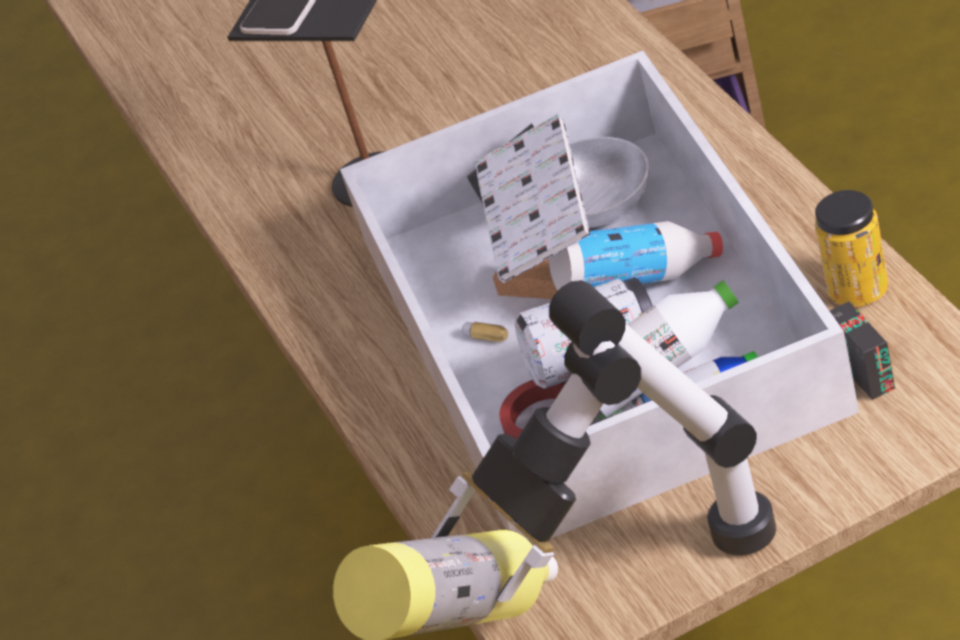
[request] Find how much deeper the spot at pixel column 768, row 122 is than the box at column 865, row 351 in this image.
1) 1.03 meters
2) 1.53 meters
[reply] 2) 1.53 meters
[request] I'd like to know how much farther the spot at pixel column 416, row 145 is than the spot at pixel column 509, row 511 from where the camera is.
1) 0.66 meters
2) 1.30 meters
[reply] 1) 0.66 meters
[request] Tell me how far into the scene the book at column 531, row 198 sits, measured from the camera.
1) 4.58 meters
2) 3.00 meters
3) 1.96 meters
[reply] 2) 3.00 meters
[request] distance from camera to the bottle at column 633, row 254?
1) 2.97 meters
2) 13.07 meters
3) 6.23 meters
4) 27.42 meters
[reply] 1) 2.97 meters
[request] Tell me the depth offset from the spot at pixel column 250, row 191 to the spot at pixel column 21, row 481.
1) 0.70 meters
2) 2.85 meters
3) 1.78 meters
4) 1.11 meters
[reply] 1) 0.70 meters
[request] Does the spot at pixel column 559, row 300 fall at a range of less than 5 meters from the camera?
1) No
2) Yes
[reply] 2) Yes
